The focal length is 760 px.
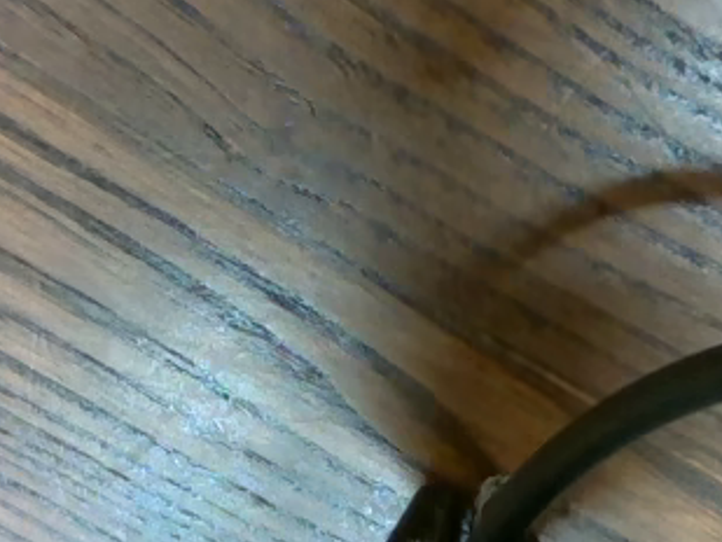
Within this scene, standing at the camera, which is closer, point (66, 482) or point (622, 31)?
point (622, 31)

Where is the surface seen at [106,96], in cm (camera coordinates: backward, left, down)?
(-8.4, 2.6, -1.8)

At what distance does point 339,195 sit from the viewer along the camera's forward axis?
3.24 inches

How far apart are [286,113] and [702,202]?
4.4 cm

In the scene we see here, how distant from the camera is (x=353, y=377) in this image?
91 mm

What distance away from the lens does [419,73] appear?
0.075 m

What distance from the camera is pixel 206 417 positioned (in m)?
0.097

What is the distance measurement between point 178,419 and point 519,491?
0.042 meters

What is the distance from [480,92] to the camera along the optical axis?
75 mm

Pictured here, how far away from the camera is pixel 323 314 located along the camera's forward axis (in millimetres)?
88

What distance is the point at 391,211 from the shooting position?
82 millimetres

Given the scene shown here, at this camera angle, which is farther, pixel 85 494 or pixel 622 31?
pixel 85 494

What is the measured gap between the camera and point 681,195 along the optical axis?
75 mm

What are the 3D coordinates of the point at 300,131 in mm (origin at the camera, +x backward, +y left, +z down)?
(-81, 6, -14)

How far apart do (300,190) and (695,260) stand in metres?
0.043

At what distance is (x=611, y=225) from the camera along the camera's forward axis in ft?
0.254

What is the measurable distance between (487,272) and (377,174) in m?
0.016

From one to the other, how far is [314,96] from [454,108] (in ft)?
0.047

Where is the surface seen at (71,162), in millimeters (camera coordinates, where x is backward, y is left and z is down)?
(-87, 31, -12)

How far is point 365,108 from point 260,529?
5.7 cm
